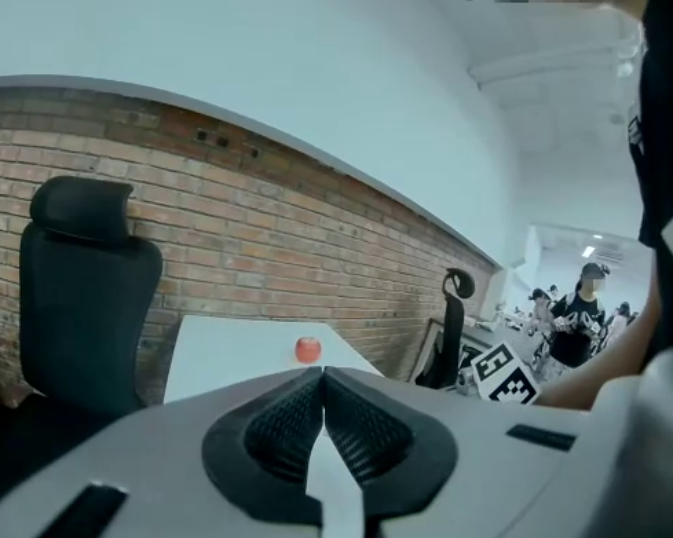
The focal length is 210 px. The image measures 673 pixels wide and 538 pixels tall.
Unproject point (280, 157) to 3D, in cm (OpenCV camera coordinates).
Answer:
(-21.3, -43.0, 72.3)

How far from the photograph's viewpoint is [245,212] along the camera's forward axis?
0.70 metres

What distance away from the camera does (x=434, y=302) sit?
1.58m

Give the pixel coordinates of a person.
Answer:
[584,308]

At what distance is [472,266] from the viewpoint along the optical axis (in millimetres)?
1898

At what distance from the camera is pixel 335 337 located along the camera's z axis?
33.60 inches

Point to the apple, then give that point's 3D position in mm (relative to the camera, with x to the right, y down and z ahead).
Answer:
(310,351), at (-76, 246, 593)

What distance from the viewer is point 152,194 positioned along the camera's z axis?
0.51 metres

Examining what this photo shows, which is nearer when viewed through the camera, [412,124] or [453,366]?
[412,124]

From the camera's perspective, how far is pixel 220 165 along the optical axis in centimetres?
61.6

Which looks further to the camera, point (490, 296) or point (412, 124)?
point (490, 296)

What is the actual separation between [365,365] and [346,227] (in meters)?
0.60

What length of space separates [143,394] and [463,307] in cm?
157.8

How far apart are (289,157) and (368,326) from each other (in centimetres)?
97.3

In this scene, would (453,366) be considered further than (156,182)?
Yes

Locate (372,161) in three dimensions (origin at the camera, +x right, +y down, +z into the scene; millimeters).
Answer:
(152, -444, 802)

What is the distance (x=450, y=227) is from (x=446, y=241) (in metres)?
0.25

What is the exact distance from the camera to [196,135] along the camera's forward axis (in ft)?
1.78

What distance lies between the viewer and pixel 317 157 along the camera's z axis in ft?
2.41
